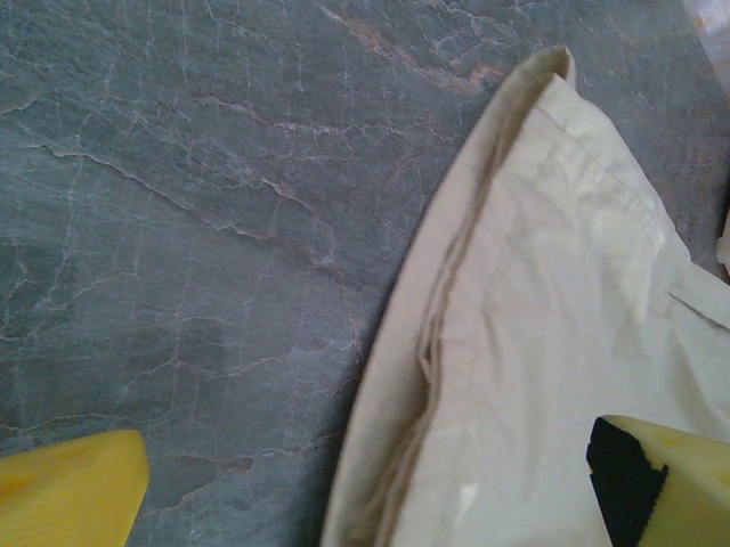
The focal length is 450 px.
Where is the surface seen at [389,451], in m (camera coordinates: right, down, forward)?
(0.013, 0.075, 0.189)

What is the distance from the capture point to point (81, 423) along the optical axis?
0.420 ft

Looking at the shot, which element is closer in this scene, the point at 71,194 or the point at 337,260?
the point at 71,194

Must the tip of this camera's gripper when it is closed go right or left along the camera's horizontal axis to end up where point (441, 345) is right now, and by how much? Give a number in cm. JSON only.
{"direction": "right", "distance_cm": 3.6}

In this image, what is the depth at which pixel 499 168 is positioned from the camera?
0.742ft

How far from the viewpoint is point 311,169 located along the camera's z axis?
17.7cm

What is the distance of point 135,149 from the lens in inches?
5.44

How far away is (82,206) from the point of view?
0.424 feet

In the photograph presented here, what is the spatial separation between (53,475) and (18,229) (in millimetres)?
80

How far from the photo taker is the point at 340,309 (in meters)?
0.183

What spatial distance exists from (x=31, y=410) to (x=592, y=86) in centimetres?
37.0

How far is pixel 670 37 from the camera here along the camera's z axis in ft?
1.366

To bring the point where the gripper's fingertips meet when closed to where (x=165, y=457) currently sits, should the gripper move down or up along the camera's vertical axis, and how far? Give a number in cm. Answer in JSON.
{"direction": "down", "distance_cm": 2.3}

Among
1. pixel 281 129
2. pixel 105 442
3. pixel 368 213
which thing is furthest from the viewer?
pixel 368 213

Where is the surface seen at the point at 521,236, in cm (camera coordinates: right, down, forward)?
(8.5, -2.0, 23.4)

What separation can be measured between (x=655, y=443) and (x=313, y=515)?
0.137 meters

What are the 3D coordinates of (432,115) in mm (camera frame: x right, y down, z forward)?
(36, -78, 219)

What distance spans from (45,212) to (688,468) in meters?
0.156

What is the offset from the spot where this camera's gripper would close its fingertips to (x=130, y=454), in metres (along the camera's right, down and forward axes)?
(-0.047, 0.001, -0.004)

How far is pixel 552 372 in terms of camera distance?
0.827 ft

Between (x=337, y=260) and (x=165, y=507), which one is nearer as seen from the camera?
(x=165, y=507)

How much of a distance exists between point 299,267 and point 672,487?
5.15 inches

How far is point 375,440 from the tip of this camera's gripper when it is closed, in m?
0.098

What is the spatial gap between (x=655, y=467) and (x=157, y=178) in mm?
146

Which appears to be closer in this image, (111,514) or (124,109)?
(111,514)

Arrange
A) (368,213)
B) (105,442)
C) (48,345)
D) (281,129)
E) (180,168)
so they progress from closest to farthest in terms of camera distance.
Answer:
(105,442) < (48,345) < (180,168) < (281,129) < (368,213)

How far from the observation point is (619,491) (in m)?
0.083
